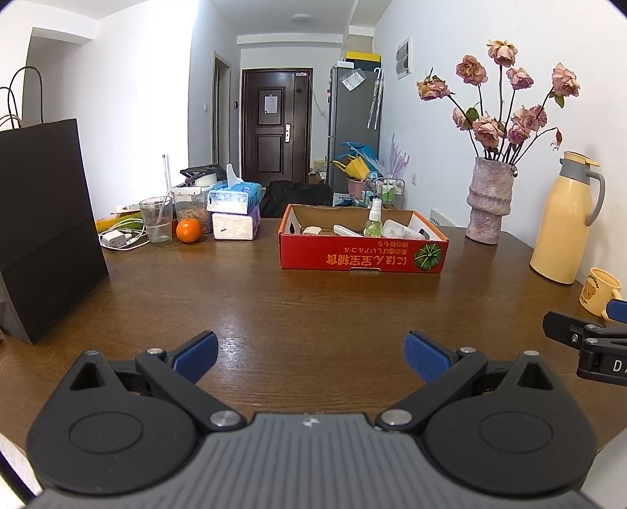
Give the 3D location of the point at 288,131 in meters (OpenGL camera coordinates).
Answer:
(-0.407, 2.200, -4.626)

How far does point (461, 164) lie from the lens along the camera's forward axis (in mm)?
1341

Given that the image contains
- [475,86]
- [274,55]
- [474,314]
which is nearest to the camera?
[474,314]

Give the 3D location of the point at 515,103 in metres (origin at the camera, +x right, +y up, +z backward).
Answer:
(0.785, 0.608, -0.803)

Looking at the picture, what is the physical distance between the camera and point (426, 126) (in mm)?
1753

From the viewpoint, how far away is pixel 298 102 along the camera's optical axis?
14.504ft

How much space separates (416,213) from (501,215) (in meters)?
0.271

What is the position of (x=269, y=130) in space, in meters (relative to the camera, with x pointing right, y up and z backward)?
(-0.734, 2.218, -4.605)

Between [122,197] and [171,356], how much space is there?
3.459 meters

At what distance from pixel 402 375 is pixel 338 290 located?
20.7cm

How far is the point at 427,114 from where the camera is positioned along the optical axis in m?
1.726

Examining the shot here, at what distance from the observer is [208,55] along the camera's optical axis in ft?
8.805

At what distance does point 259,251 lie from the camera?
63.7 cm

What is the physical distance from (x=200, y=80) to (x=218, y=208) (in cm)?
291.2

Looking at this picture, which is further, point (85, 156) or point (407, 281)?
point (85, 156)

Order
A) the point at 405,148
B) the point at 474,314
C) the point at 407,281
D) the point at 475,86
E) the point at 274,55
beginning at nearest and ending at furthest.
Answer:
the point at 474,314 → the point at 407,281 → the point at 475,86 → the point at 405,148 → the point at 274,55

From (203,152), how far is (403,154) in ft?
7.401

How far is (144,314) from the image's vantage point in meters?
0.402

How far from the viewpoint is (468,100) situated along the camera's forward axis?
3.836ft

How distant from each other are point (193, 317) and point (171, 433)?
0.388 m

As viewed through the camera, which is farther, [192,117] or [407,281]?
[192,117]

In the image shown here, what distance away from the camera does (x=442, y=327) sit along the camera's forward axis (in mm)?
402

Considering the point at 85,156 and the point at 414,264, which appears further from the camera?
the point at 85,156
